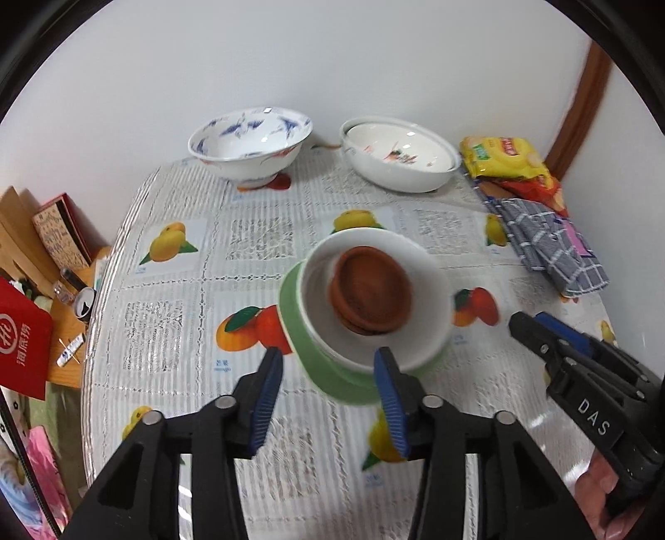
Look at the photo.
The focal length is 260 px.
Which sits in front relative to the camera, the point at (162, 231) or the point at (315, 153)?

point at (162, 231)

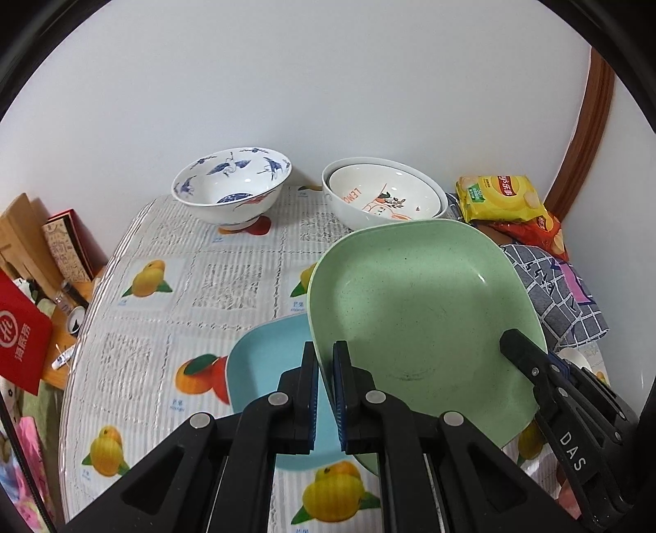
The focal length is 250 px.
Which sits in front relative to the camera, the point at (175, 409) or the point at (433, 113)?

point at (175, 409)

